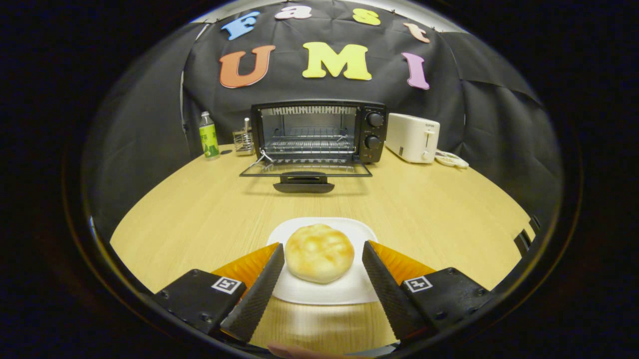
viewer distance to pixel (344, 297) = 12.5cm
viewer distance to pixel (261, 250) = 12.7cm
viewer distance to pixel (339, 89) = 64.3cm
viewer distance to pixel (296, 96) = 64.5cm
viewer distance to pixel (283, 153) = 42.6cm
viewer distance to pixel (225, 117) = 64.6cm
